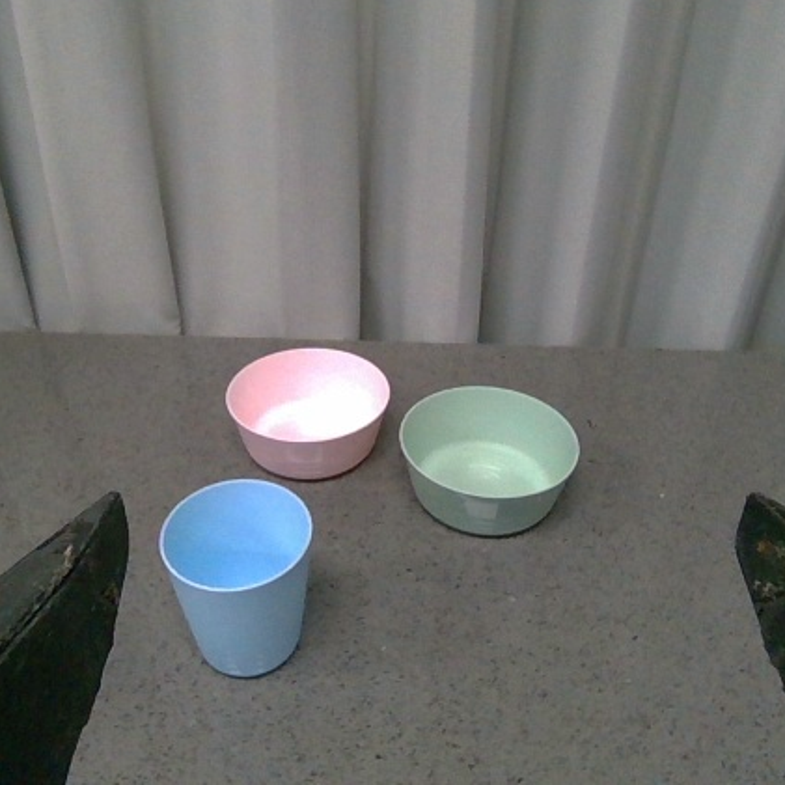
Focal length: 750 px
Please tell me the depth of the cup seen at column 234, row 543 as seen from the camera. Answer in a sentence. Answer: I'd say 413 mm.
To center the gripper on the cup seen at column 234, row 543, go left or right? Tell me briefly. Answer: The cup seen at column 234, row 543? left.
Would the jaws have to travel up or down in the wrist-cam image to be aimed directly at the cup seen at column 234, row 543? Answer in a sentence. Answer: I'd say down.
